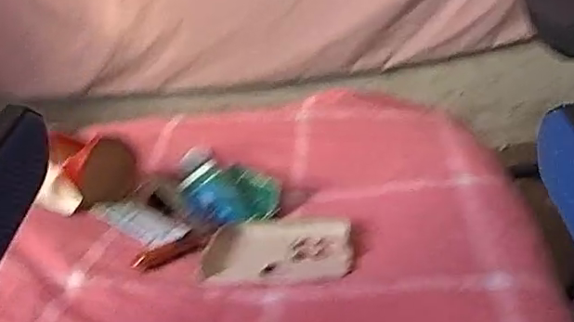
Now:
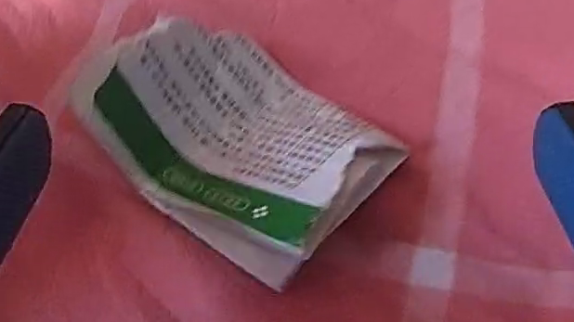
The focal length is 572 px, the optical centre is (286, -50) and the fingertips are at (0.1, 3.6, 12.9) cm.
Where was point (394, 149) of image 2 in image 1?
out of view
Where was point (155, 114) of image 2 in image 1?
out of view
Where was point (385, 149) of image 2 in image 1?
out of view
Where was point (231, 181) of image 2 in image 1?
out of view
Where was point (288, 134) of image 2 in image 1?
out of view
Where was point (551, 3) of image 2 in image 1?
[330, 312]
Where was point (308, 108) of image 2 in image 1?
out of view
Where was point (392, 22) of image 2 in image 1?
out of view
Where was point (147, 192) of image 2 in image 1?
out of view
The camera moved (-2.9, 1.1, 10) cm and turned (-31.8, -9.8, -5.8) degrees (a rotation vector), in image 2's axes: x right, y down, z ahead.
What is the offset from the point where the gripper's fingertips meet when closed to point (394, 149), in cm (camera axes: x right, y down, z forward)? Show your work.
Same point in image 1: out of view, so can't triangulate
Depth by eye ≈ 11.9 cm
Right of the camera ≈ 2.4 cm
Down from the camera ≈ 4.4 cm
Offset = (right, down, depth) − fingertips = (2.4, 4.4, 11.9) − (0.1, 3.6, 12.9) = (2.3, 0.8, -1.0) cm
Would the fingertips close on that exact spot? maybe
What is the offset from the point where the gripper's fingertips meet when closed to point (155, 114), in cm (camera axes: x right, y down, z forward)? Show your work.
Same point in image 1: out of view, so can't triangulate
Depth by eye ≈ 12.4 cm
Right of the camera ≈ -3.0 cm
Down from the camera ≈ 3.7 cm
Offset = (right, down, depth) − fingertips = (-3.0, 3.7, 12.4) − (0.1, 3.6, 12.9) = (-3.1, 0.1, -0.5) cm
Would the fingertips close on that exact spot? maybe
